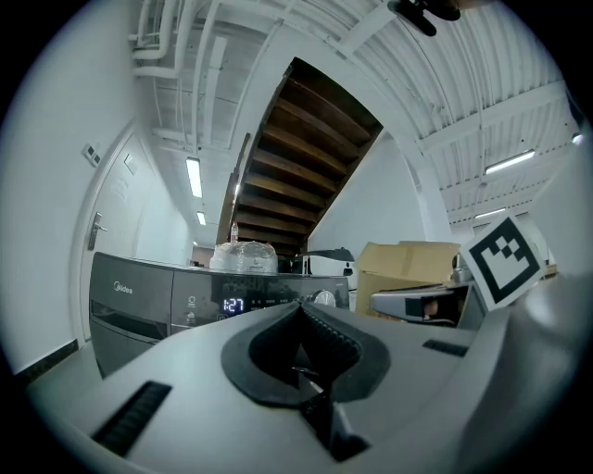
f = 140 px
**Question:** which is nearer, the point at (388, 140) or the point at (206, 322)
**Answer:** The point at (206, 322)

**Question:** how far is the point at (424, 206) from the point at (334, 187) in real life
Answer in feet.
**Answer:** About 4.8 ft

**Question:** how about the point at (334, 187), is it farther than 13 ft from the camera
(yes/no)
**Answer:** No

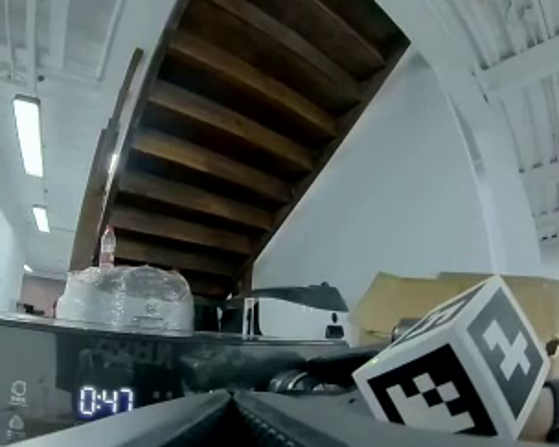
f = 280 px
**Question:** which is nearer, the point at (116, 300) or the point at (122, 22)
**Answer:** The point at (116, 300)

**Question:** how far is the point at (177, 206) from the point at (116, 300) in real life
Answer in feet.
**Answer:** About 2.9 ft

**Question:** how about the point at (151, 120), is it farther than 3 ft from the camera
(yes/no)
**Answer:** Yes

